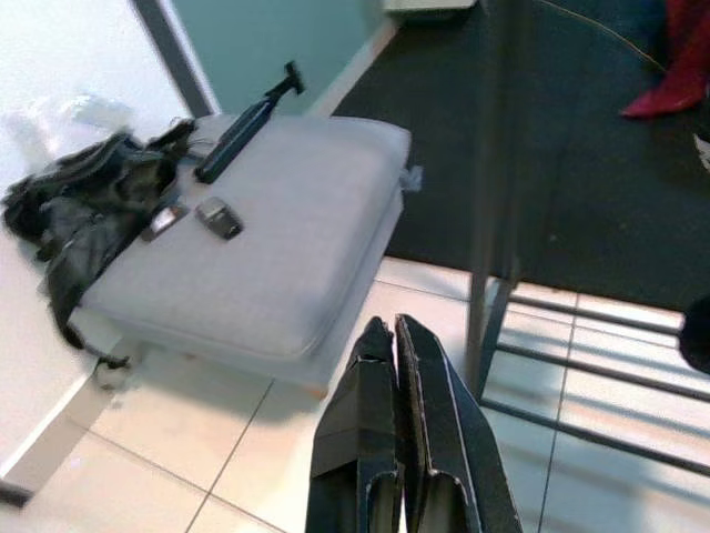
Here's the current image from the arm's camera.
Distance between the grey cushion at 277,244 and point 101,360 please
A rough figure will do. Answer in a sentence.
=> In the real scene, the grey cushion at 277,244 and point 101,360 are separated by 44 centimeters, point to point.
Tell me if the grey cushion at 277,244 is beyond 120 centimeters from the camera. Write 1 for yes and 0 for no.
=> 0
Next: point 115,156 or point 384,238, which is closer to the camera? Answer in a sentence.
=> Comparing point 115,156 and point 384,238, the smaller distance from the camera belongs to point 115,156.
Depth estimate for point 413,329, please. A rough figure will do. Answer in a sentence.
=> The photo places point 413,329 at a depth of 9 centimeters.
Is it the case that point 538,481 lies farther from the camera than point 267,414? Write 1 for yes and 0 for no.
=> 0
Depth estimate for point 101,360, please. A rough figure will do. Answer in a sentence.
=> The distance from the camera to point 101,360 comes out to 84 centimeters.
